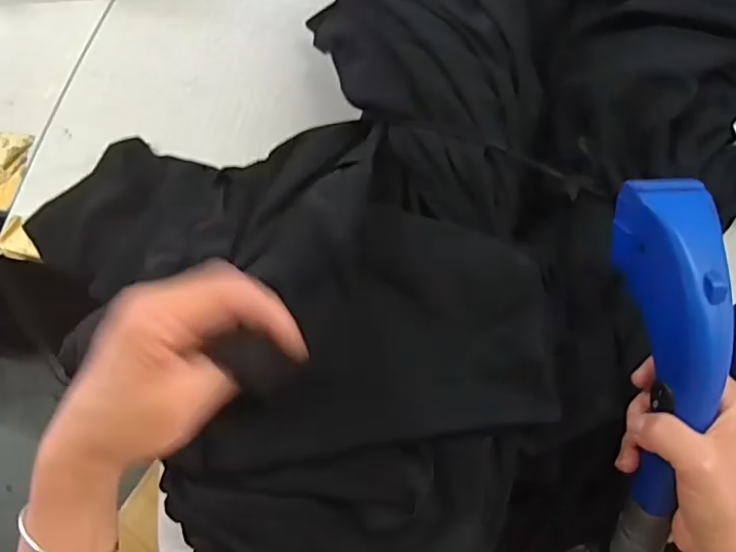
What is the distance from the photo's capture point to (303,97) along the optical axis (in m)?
0.656

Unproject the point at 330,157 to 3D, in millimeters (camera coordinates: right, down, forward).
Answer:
(-27, -87, 458)

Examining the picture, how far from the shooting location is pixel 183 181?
59.0 cm

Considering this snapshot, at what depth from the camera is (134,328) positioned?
0.893ft

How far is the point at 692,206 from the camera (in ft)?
1.034

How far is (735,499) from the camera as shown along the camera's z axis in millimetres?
284

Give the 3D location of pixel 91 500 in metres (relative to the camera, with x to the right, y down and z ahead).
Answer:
(-0.141, 0.115, 0.285)

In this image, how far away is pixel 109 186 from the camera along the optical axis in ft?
1.982

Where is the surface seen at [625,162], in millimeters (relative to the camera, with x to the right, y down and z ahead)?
(188, -83, 423)

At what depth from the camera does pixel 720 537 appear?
282mm

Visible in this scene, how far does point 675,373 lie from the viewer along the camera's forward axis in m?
0.311

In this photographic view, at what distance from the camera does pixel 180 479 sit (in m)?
0.445
